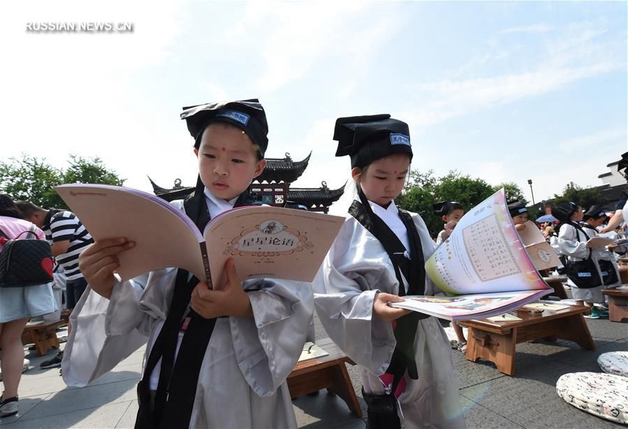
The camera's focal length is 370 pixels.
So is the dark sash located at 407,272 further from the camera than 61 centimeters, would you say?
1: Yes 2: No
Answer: 1
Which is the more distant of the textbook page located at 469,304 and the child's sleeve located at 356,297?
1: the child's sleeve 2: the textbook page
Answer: 1
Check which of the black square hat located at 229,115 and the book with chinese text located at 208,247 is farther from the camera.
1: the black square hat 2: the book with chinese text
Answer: 1
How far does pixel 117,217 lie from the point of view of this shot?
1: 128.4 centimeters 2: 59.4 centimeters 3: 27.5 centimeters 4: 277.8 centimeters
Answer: 2
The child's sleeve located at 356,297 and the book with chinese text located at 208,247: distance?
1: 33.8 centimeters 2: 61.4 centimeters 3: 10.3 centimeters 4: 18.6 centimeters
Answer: 1
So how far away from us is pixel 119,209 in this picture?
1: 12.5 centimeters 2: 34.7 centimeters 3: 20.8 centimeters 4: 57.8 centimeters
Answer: 4
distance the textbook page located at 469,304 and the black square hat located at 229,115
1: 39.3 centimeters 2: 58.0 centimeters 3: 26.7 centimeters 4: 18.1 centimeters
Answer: 2
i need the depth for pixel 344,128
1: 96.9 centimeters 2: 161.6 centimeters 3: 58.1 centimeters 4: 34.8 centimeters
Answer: 1
